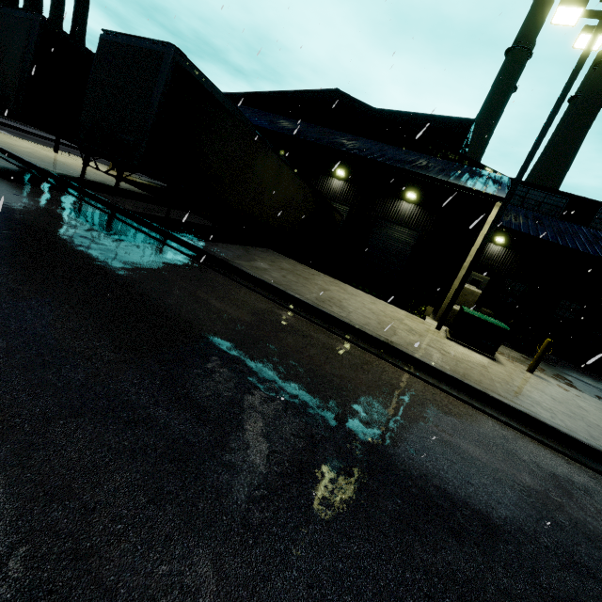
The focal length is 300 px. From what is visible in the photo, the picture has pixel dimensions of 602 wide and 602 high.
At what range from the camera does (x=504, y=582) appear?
101 inches

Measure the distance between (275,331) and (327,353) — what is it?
3.60 ft

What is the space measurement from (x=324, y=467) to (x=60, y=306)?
389 cm

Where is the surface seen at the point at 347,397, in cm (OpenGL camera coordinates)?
(70, -144, -450)

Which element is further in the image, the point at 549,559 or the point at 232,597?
the point at 549,559

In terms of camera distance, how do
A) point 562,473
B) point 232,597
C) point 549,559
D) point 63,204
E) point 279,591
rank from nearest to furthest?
point 232,597
point 279,591
point 549,559
point 562,473
point 63,204

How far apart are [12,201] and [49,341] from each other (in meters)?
6.61

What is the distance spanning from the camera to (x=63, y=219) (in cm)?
753

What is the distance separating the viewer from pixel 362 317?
8.30 m

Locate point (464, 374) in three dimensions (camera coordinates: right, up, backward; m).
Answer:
(3.69, -1.67, -6.80)

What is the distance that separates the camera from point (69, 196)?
10.2 metres

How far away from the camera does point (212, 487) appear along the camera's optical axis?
2.40 m

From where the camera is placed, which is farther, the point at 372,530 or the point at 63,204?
the point at 63,204

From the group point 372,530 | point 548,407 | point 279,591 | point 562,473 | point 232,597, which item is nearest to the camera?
point 232,597

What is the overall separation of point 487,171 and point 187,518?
68.5 feet

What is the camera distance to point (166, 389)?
10.6 feet

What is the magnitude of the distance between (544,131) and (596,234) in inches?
617

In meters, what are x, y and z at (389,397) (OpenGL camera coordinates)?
(1.48, -1.61, -5.01)

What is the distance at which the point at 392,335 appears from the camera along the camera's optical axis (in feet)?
25.3

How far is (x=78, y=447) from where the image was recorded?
2.31 metres

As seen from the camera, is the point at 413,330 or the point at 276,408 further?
the point at 413,330

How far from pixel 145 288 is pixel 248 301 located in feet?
7.15

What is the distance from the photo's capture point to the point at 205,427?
9.69ft
